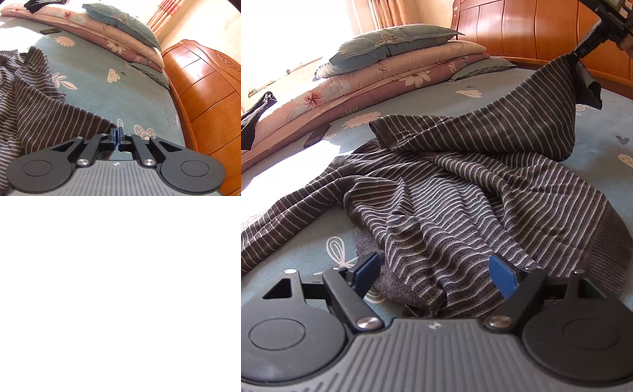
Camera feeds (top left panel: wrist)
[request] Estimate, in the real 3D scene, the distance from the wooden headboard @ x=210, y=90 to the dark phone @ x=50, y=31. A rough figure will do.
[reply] approx. 1178 millimetres
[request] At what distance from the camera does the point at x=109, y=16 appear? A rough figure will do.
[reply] approx. 617 millimetres
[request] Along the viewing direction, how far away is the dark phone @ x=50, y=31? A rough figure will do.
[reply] approx. 576 millimetres
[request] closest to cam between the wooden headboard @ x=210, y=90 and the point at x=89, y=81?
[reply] the point at x=89, y=81
